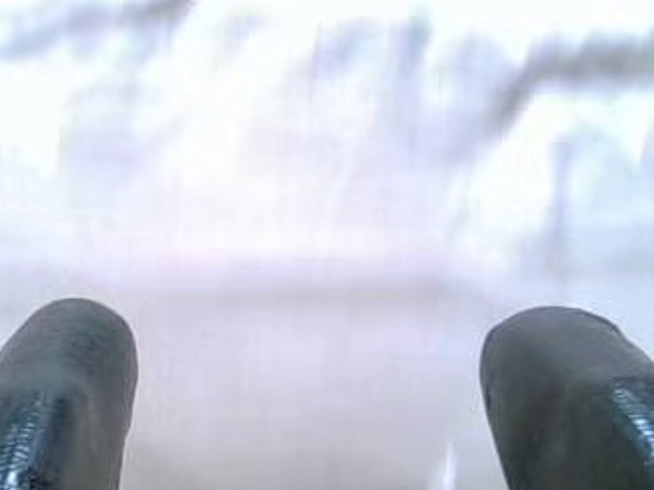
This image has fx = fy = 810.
From the camera, how far is the surface at 376,46? Roughly is fine. Answer: 39 cm.
Okay, the surface at 293,137 versus the surface at 81,325: which one's closer to the camera? Answer: The surface at 81,325.
Tell me the distance from the camera to the surface at 475,220. Roughly is fine. Answer: 35 cm.
I'd like the distance from the camera to the surface at 42,6. Roughly is fine. Answer: 37 cm.
How distant is the surface at 463,277 from the surface at 42,6? Roughly is fine. Answer: 23 cm.
